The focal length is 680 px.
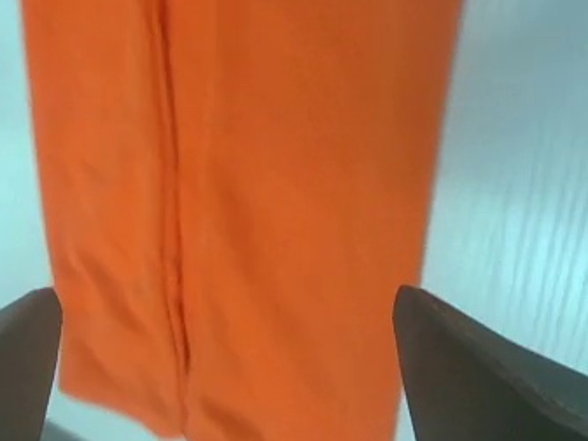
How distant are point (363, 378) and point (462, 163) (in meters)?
0.119

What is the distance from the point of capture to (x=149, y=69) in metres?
0.326

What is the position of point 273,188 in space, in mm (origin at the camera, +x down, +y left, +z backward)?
(-17, 11, -323)

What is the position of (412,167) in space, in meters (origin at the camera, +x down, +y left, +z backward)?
(-0.024, -0.049, -0.291)

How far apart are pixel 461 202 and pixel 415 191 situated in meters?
0.019

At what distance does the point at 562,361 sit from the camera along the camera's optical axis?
0.289 meters

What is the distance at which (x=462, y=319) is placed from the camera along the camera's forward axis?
11.9 centimetres

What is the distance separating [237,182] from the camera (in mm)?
330

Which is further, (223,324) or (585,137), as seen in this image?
(223,324)

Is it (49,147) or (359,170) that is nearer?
(359,170)

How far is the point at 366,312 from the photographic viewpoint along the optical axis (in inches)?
12.63

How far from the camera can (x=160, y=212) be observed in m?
0.355

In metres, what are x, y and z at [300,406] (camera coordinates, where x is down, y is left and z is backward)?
(0.098, -0.002, -0.358)

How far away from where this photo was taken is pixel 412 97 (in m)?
0.282

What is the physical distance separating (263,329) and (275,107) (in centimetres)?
11.6

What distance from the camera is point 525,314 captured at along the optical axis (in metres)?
0.291

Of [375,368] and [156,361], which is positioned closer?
[375,368]

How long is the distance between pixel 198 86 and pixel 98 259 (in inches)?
5.18

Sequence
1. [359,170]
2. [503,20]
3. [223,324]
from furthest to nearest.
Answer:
1. [223,324]
2. [359,170]
3. [503,20]

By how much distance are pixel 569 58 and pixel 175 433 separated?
0.293 meters

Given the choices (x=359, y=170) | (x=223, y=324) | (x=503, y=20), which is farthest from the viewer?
(x=223, y=324)

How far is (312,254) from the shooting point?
0.325 m
